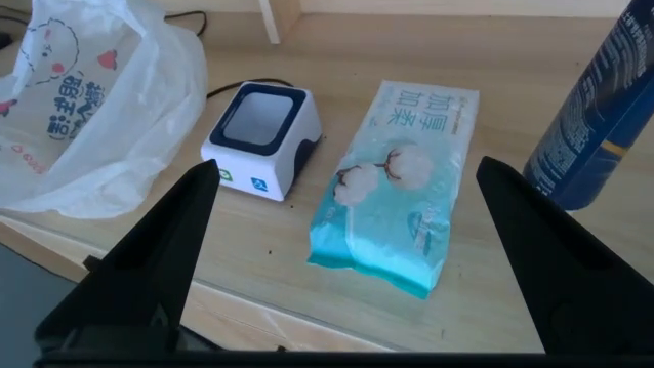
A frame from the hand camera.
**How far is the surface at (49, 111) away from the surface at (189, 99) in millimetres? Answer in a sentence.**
The distance separating the surface at (49, 111) and the surface at (189, 99) is roughly 251 millimeters.

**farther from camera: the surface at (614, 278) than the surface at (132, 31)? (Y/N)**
N

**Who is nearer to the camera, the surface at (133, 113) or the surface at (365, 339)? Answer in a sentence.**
Of the surface at (133, 113) and the surface at (365, 339), the lower depth value goes to the surface at (365, 339).

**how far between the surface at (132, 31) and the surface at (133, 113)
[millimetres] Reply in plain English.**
Straight-line distance, the surface at (132, 31) to the surface at (133, 113): 203 millimeters.

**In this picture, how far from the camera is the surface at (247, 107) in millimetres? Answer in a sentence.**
The camera sees the surface at (247, 107) at a depth of 358 millimeters.

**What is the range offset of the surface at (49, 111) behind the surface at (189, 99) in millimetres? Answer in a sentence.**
Relative to the surface at (189, 99), the surface at (49, 111) is further back by 87 millimeters.

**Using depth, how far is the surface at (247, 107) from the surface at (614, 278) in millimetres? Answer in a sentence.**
The distance from the surface at (247, 107) to the surface at (614, 278) is 338 millimeters.

